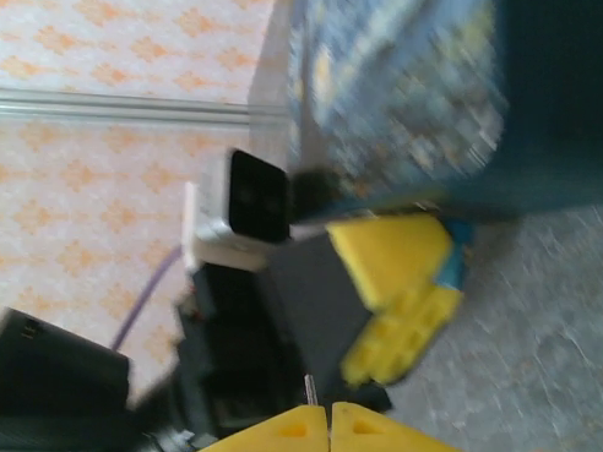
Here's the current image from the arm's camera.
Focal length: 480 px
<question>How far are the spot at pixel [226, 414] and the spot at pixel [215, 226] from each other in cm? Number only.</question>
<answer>8.3</answer>
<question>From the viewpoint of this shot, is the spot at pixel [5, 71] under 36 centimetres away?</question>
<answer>No.</answer>
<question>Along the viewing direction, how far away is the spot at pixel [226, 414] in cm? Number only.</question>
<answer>16.4</answer>
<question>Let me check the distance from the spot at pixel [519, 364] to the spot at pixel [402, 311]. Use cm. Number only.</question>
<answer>7.6</answer>
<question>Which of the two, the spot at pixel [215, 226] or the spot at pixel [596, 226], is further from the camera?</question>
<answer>spot at pixel [215, 226]</answer>
